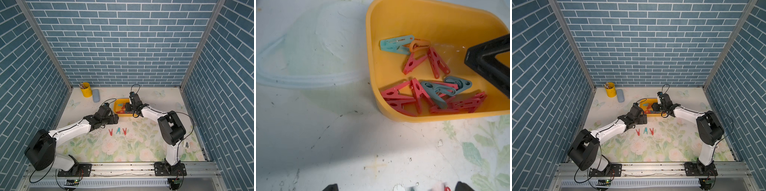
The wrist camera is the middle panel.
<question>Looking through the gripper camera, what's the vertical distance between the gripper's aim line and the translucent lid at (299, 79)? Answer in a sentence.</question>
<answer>That's 4.8 centimeters up, gripper frame.</answer>
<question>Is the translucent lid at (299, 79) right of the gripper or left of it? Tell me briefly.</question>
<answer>Left, judging by the image.</answer>
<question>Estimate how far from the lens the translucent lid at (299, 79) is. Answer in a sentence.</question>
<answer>The translucent lid at (299, 79) sits about 17.7 centimeters away.</answer>
